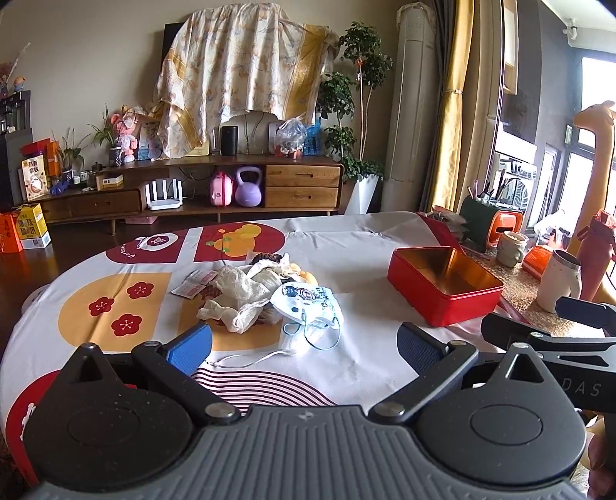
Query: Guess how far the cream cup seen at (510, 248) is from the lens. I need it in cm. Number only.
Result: 65.8
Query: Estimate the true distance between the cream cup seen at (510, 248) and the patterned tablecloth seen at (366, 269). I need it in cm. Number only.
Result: 44.9
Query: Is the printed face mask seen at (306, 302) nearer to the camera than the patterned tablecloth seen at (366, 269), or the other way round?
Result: printed face mask
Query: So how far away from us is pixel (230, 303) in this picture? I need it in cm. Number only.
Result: 42.9
